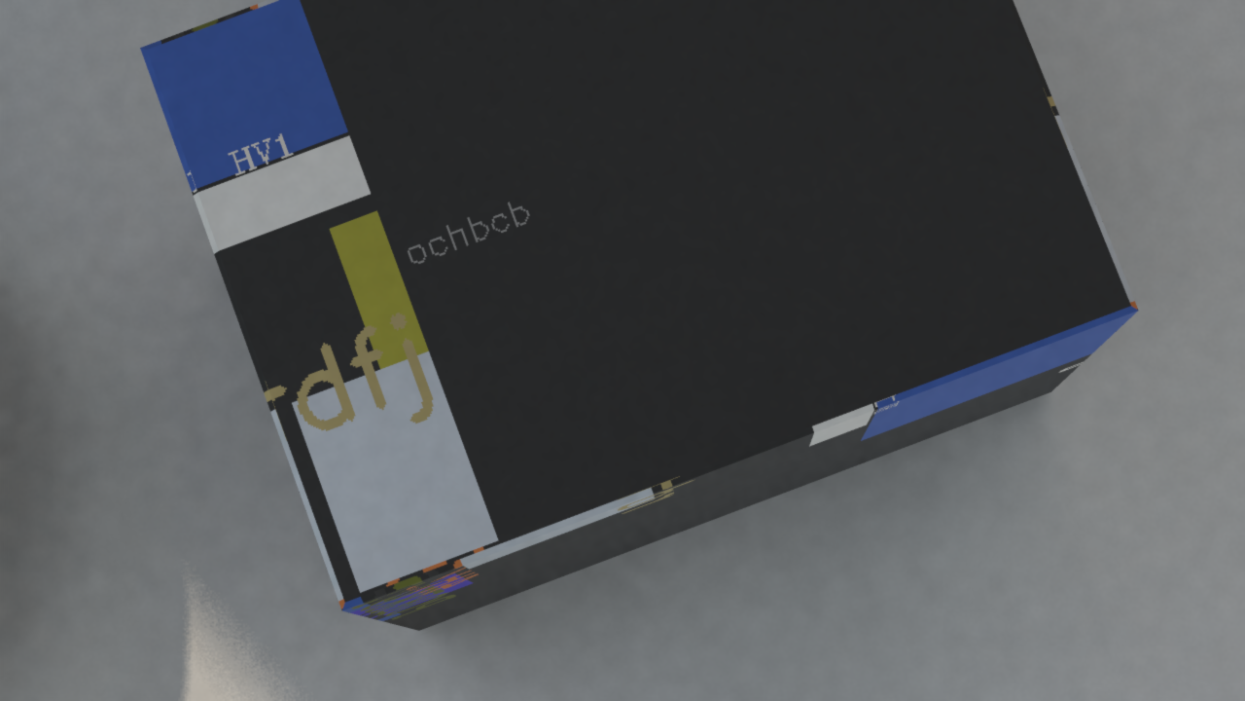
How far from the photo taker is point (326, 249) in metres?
0.352

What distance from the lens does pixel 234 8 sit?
453 millimetres

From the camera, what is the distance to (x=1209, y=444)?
0.438m

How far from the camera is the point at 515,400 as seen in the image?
1.145ft

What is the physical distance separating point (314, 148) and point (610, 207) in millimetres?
39

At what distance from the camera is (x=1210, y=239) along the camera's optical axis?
44.2 cm

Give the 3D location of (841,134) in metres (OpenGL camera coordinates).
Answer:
(0.028, 0.027, -0.352)

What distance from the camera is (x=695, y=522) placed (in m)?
0.429

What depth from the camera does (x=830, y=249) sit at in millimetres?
350

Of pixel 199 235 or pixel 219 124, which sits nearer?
pixel 219 124

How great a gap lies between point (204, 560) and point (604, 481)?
0.378 ft

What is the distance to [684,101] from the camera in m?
0.353

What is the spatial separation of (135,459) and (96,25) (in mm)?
72

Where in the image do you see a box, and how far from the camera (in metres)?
[622,260], 0.351 metres

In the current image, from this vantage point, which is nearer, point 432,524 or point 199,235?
point 432,524

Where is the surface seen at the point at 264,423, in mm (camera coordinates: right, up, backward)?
(-58, -12, -444)

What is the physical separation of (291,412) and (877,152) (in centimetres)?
8.1
